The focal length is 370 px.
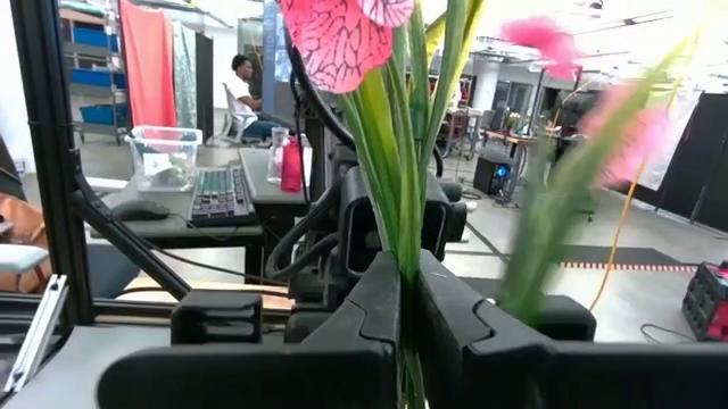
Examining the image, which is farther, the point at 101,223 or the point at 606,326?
the point at 606,326

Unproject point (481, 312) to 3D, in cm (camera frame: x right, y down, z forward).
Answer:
(2.1, 2.0, 6.9)

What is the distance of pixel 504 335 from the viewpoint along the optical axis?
6.1 cm

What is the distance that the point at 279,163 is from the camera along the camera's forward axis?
0.992 meters

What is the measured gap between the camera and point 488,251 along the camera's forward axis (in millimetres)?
3524

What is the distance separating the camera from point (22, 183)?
126.5cm

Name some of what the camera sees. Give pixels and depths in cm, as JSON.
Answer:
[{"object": "green stems", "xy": [411, 245], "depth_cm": 10.2}, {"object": "pink blossom", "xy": [340, 33], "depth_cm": 8.4}]

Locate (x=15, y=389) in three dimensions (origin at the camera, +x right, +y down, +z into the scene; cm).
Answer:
(-44.7, 23.2, 46.4)

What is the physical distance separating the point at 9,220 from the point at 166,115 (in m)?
2.559

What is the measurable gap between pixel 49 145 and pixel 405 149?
1.837ft

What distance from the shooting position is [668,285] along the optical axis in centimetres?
332.8

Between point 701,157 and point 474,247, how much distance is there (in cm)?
368.8

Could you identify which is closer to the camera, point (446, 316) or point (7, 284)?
point (446, 316)

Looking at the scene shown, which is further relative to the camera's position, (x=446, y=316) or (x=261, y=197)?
(x=261, y=197)

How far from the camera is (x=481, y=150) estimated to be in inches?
202.11

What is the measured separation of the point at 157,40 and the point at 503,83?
13.135ft

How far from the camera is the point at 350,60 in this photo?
0.086 meters

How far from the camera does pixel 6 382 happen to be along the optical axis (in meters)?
0.470
